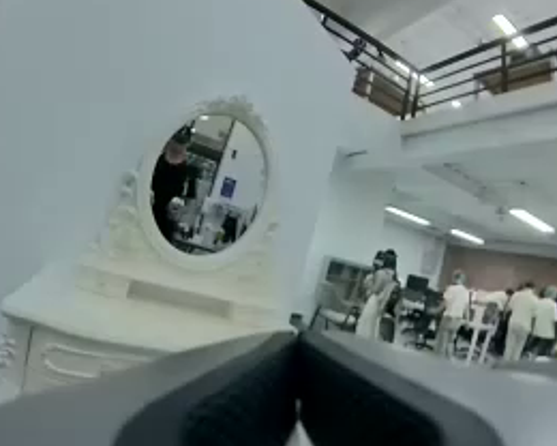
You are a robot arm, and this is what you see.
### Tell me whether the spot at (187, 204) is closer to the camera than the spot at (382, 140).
yep

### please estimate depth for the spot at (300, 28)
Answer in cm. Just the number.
131.7

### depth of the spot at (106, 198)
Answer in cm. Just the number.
105.5

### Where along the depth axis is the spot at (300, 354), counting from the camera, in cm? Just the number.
10.9

